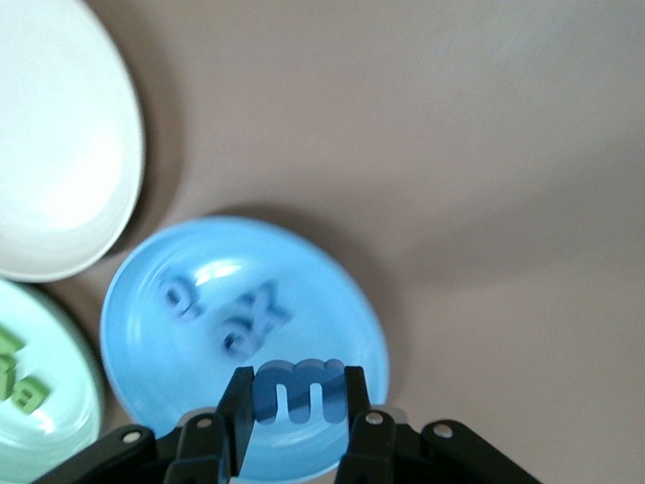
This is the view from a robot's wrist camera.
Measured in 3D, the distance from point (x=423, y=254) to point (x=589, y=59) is 0.133 m.
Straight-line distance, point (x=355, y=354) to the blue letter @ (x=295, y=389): 0.112 m.
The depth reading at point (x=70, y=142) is 0.253 m.
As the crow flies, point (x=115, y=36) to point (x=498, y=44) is 0.222 m.
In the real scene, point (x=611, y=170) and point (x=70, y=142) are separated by 0.327 m, point to point.
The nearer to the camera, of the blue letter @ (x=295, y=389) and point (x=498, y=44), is the blue letter @ (x=295, y=389).
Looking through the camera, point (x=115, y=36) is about 0.235 m away.
